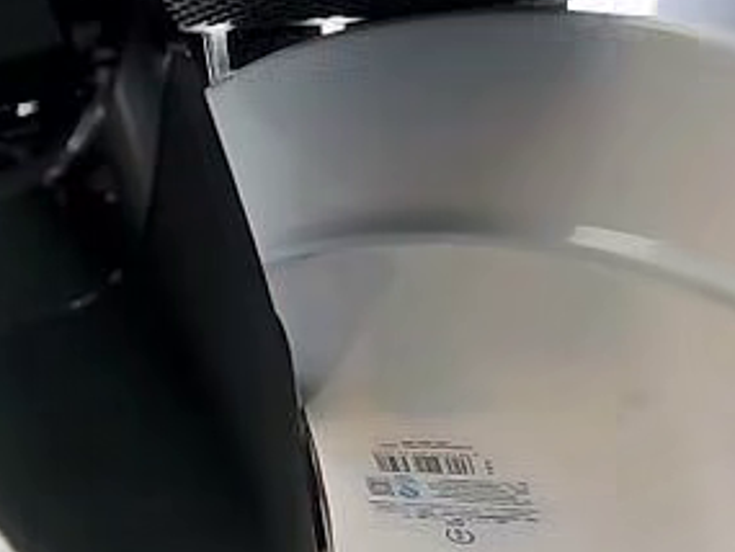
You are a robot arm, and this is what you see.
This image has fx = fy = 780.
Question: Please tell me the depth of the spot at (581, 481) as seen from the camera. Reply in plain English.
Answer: From where the picture was taken, the spot at (581, 481) is about 128 millimeters away.

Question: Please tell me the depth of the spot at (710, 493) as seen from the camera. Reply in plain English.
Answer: From where the picture was taken, the spot at (710, 493) is about 124 millimeters away.

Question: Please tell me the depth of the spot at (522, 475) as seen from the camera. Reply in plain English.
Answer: From where the picture was taken, the spot at (522, 475) is about 129 millimeters away.

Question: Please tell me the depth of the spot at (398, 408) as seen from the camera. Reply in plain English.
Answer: From where the picture was taken, the spot at (398, 408) is about 124 millimeters away.

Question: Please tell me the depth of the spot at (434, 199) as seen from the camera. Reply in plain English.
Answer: From where the picture was taken, the spot at (434, 199) is about 101 millimeters away.

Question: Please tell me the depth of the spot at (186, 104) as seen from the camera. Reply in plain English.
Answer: From where the picture was taken, the spot at (186, 104) is about 62 millimeters away.

